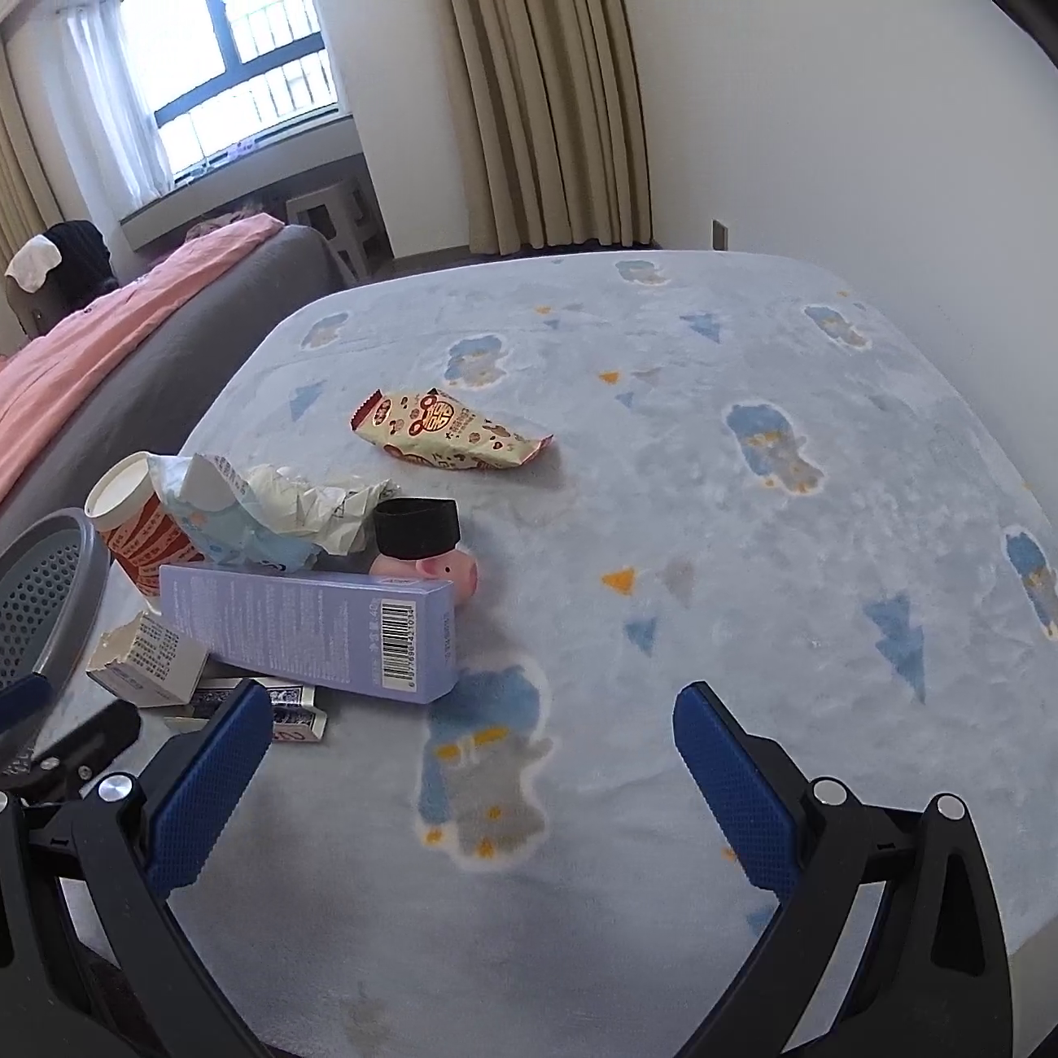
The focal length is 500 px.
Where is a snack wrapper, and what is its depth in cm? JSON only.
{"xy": [448, 426], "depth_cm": 28.0}
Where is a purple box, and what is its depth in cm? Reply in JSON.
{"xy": [312, 631], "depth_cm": 19.1}
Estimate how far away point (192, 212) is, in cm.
175.9
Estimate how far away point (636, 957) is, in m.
0.121
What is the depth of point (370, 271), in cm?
192.1
